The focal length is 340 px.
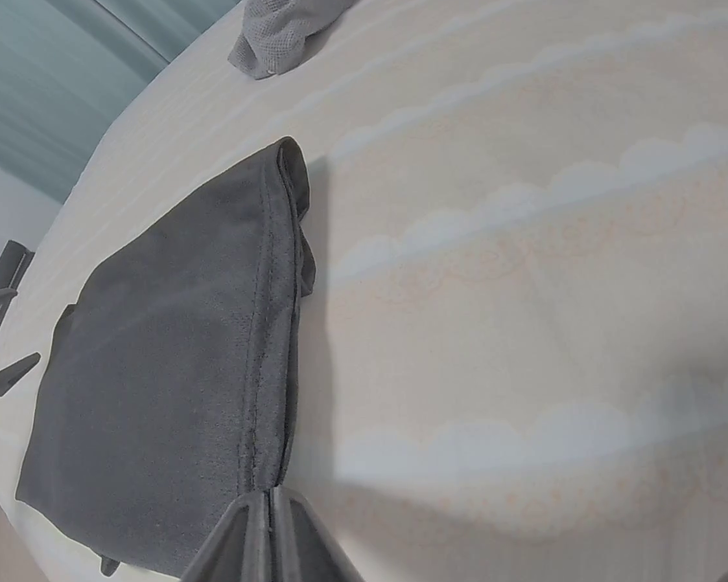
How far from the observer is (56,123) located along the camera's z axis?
131.3 cm

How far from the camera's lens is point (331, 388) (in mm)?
116

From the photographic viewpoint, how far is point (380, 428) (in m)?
0.102

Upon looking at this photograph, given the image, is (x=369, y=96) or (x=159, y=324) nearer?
(x=159, y=324)

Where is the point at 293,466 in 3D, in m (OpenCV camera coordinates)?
(-0.022, 0.060, 0.105)

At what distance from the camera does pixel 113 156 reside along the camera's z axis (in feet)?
2.071

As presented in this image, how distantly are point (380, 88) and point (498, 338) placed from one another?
0.165 metres

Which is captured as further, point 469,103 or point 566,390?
point 469,103

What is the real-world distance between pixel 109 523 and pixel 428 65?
0.297 meters

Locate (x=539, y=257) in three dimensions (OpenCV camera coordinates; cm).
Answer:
(5.6, -1.1, 10.7)

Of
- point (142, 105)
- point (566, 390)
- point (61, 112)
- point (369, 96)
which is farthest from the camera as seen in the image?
point (61, 112)

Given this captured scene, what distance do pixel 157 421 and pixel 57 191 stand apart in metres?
2.785

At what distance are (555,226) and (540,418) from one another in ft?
0.198

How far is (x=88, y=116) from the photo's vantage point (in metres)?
1.342

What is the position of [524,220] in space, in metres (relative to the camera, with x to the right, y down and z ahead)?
(0.055, -0.024, 0.115)

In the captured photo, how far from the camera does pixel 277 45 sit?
0.843 ft

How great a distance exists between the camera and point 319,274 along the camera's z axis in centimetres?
14.4

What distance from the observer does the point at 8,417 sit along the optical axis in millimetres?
290

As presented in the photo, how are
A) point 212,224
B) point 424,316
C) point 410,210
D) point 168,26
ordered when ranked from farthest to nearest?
1. point 168,26
2. point 212,224
3. point 410,210
4. point 424,316

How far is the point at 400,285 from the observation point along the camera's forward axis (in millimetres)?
125

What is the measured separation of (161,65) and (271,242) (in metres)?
1.733

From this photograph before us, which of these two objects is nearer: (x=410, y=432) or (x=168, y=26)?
(x=410, y=432)

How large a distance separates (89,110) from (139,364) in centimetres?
206.2
